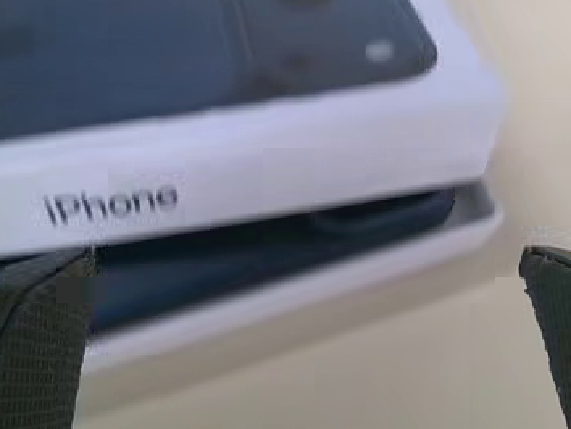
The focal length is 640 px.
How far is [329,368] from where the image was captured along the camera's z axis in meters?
0.157

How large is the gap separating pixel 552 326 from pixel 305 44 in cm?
8.5

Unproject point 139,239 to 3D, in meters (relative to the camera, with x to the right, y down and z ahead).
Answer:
(-0.035, 0.006, 0.150)

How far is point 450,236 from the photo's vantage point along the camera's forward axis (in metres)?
0.171

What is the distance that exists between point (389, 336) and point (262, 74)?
0.236ft

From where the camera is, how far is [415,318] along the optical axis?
16.5cm

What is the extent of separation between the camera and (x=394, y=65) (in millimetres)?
148

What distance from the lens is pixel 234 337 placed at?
159 mm

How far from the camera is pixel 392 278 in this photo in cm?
17.1

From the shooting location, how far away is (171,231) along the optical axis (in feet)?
0.474

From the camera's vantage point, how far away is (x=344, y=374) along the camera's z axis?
0.156 m

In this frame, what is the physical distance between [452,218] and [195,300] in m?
0.073

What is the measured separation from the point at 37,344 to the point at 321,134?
0.081 metres

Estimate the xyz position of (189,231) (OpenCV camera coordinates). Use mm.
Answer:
(-23, 4, 152)

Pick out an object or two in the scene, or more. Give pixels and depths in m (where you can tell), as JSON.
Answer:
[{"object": "shallow white cardboard box", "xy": [233, 307], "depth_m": 0.155}, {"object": "dark navy-blue phone", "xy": [136, 283]}]
